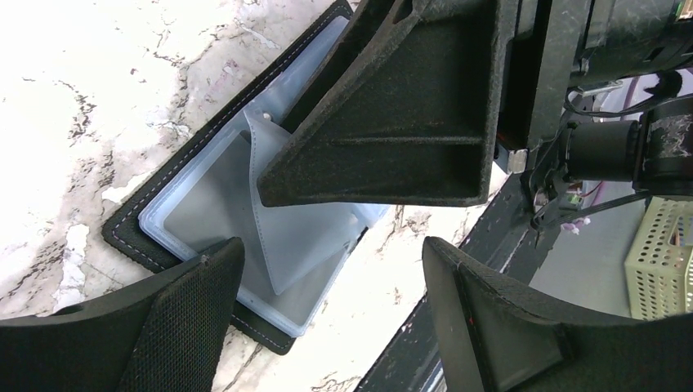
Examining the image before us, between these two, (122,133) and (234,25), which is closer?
(122,133)

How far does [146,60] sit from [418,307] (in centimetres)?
22.2

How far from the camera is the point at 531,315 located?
0.068 meters

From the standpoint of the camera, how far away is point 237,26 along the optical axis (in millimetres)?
153

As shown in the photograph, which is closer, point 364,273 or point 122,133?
point 122,133

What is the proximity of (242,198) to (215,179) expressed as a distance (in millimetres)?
14

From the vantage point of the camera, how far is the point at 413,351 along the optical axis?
25.9 centimetres

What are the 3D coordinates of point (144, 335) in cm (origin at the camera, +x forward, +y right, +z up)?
(7.6, -4.4, -2.9)

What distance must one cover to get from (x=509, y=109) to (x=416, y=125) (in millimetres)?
33

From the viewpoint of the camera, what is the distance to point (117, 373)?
6.7 cm

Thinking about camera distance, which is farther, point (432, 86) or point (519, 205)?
point (519, 205)

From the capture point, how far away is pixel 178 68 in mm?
140

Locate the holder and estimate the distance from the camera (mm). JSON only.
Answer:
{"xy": [130, 237], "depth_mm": 133}

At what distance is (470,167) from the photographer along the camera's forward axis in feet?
0.387

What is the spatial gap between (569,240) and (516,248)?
143 mm

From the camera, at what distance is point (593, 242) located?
0.500 meters

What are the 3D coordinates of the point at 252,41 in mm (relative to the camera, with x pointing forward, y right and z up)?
(158, -44, 72)

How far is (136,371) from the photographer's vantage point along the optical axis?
0.073 metres
